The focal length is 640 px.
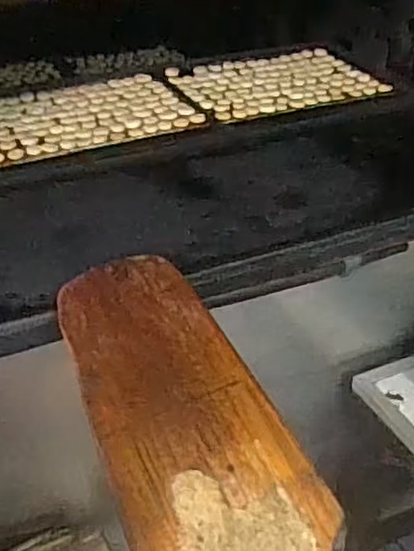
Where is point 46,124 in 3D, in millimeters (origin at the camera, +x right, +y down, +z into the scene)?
(-320, -302, 1293)

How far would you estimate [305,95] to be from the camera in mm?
1427

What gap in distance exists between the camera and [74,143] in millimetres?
1217

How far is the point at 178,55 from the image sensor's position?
253.1cm

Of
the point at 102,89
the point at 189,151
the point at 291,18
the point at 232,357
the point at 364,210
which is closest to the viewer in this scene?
the point at 232,357

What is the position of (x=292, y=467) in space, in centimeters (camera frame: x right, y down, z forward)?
(8.4, 19.0, 63.0)

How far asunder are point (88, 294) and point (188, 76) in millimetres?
928

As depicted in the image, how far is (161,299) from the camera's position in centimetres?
72.1

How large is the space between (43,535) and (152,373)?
84.7cm

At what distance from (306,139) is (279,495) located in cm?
68.6

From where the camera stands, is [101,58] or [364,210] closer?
[364,210]

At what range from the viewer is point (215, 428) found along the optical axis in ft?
2.115

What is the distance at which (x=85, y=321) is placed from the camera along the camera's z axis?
69.4 centimetres

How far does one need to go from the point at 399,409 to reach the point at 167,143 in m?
0.707

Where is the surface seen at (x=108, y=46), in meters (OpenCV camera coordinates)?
(-0.377, -0.879, 2.504)

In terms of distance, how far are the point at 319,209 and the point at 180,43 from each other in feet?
6.135

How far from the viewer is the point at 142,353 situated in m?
0.672

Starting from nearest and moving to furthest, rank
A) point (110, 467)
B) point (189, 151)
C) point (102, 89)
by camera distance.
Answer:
1. point (110, 467)
2. point (189, 151)
3. point (102, 89)

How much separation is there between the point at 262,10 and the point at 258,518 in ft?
6.896

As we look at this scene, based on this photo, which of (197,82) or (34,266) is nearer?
(34,266)

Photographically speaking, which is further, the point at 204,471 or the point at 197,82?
the point at 197,82

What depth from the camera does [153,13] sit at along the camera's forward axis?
2487 millimetres

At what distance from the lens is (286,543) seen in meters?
0.588
